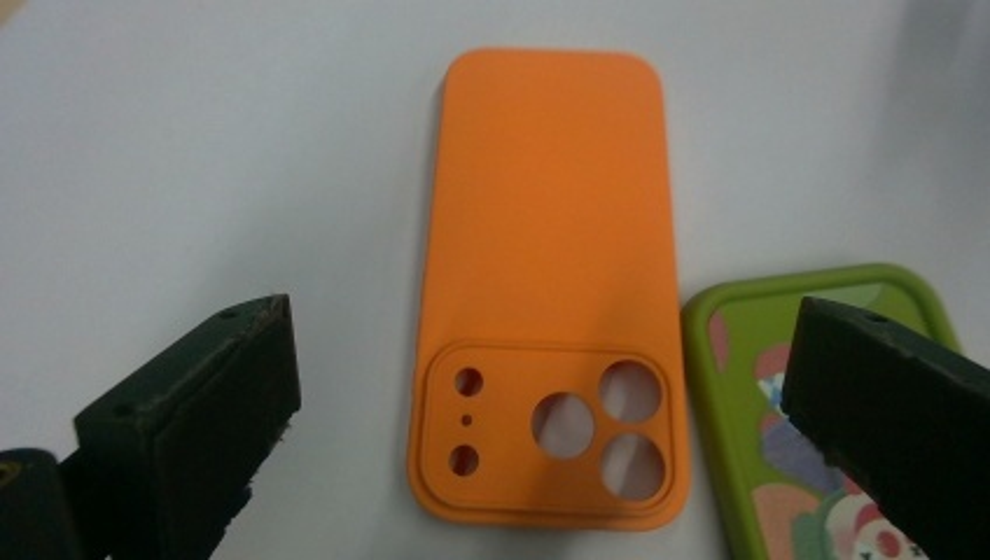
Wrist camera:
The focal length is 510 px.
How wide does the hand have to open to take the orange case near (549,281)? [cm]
7.3
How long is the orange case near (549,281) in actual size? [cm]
15.0
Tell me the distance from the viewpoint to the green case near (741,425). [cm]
13.5
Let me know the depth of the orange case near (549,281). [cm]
14.8
